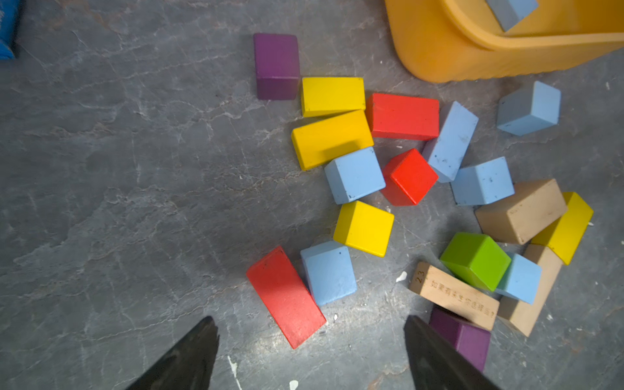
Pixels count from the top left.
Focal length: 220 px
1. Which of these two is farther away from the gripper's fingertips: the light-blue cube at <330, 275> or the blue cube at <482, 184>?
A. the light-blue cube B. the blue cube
B
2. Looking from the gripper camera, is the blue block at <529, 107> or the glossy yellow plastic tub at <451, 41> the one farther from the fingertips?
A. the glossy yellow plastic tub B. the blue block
B
